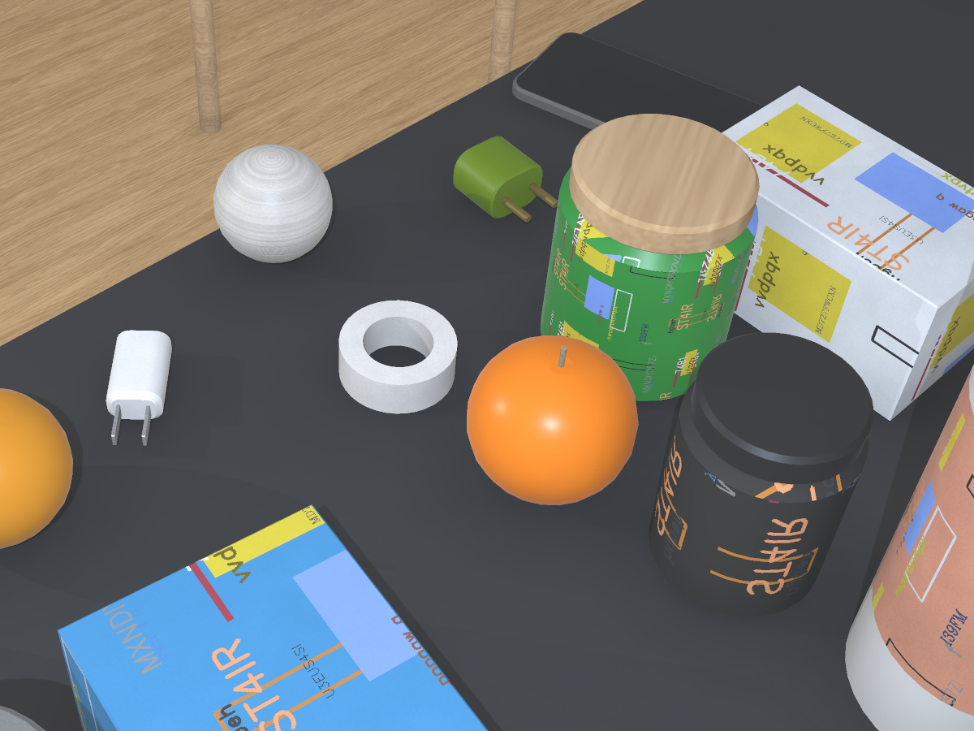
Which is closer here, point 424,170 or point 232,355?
point 232,355

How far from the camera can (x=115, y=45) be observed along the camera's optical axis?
2.027 meters

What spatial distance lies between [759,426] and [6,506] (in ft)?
0.928

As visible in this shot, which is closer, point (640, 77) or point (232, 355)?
point (232, 355)

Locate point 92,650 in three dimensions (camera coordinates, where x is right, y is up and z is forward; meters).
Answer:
(-0.130, -0.094, 0.473)

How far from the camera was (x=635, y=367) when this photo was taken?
635 mm

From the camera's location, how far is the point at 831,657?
0.571 meters

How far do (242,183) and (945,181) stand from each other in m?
0.328

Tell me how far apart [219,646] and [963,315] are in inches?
14.44

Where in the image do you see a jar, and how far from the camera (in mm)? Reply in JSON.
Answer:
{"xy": [760, 473], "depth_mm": 516}

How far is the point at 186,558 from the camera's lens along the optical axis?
0.580 meters

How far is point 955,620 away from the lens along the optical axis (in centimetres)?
48.8

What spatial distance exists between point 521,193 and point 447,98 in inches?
51.09

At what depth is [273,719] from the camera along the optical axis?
1.512 ft

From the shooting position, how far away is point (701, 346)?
636 millimetres

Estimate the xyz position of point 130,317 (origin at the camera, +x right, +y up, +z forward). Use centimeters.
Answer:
(-16.7, 2.3, 67.1)

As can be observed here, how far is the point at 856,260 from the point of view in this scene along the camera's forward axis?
0.629m

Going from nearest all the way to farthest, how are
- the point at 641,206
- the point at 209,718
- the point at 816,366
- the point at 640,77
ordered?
the point at 209,718 → the point at 816,366 → the point at 641,206 → the point at 640,77
